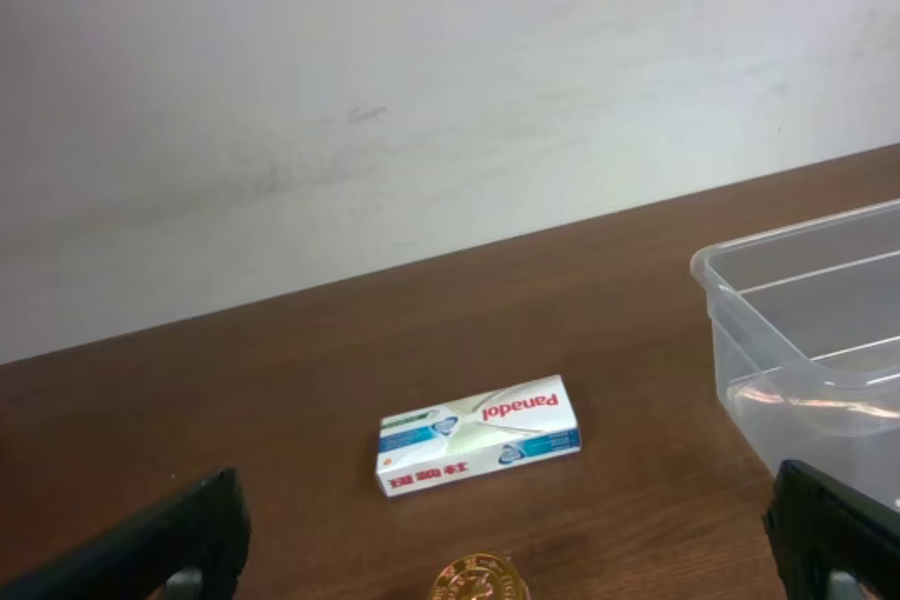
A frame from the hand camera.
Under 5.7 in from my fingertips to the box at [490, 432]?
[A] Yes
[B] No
[B] No
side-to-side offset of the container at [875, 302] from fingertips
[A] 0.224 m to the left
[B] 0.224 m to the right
[B] 0.224 m to the right
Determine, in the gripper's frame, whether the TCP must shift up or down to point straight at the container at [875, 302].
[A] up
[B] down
[B] down
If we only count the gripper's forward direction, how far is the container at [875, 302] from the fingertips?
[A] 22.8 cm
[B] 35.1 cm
[A] 22.8 cm
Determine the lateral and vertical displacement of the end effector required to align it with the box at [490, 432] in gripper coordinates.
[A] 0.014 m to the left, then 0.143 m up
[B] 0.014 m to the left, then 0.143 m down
[B] 0.014 m to the left, then 0.143 m down
